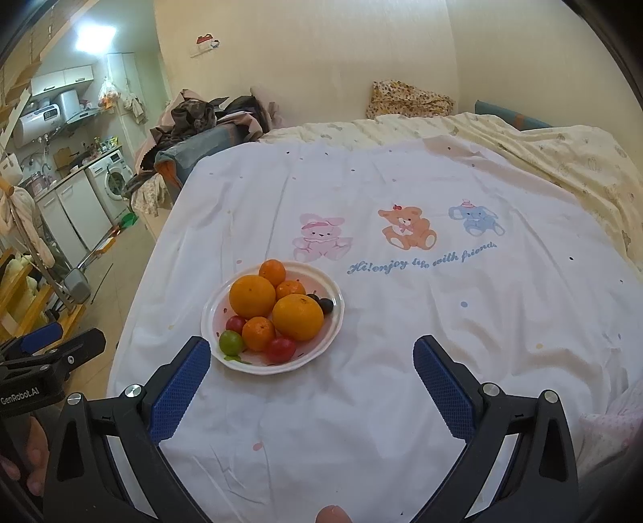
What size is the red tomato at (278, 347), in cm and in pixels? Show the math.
Real span ≈ 3.0 cm
Endpoints: (271, 340), (290, 359)
Span in pixels = √((290 - 271)² + (359 - 340)²) = 27 px
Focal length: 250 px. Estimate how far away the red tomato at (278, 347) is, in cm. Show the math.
Distance from the camera = focal length · real span / span in pixels = 250 · 3.0 / 27 = 27.8 cm
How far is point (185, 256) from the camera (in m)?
0.43
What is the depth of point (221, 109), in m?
1.24
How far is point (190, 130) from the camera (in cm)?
76.6
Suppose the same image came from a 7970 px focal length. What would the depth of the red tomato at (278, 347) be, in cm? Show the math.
Distance from the camera = focal length · real span / span in pixels = 7970 · 3.0 / 27 = 885.6 cm
